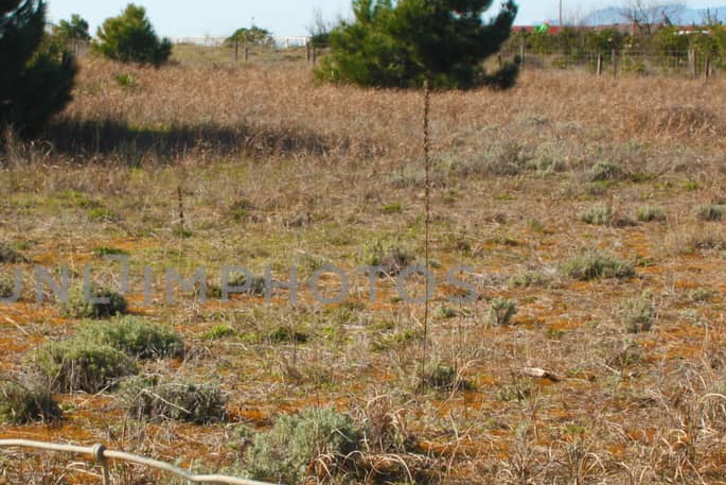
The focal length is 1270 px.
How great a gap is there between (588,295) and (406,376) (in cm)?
255

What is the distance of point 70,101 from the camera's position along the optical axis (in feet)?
54.4

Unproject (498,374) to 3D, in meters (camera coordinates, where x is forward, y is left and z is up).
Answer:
(6.24, -0.65, -0.64)

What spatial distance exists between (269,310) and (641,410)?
259 cm

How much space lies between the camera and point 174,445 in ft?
16.4

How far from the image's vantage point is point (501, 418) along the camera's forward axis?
5.53 meters

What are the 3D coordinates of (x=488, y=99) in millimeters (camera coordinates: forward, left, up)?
(23530, -2238, 2586)

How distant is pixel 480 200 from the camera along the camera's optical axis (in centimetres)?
1241

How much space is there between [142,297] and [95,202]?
3.90 metres

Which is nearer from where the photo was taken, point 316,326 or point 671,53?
point 316,326

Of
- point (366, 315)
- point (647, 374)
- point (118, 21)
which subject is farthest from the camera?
point (118, 21)

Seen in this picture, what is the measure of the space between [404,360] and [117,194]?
20.7 feet

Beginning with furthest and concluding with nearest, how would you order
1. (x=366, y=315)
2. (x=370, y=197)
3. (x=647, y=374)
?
(x=370, y=197), (x=366, y=315), (x=647, y=374)

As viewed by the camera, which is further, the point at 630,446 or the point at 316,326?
the point at 316,326

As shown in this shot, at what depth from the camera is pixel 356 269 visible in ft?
29.3

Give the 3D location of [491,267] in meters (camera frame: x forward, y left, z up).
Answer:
(9.16, -0.90, -0.18)

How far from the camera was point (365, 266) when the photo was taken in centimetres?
898

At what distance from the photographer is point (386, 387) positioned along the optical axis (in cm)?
588

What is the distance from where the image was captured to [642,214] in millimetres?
11440

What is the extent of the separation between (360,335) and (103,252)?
3.21 meters

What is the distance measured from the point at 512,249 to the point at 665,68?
27.4 m

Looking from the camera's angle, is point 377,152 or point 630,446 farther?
point 377,152

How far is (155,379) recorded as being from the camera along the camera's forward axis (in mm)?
5775
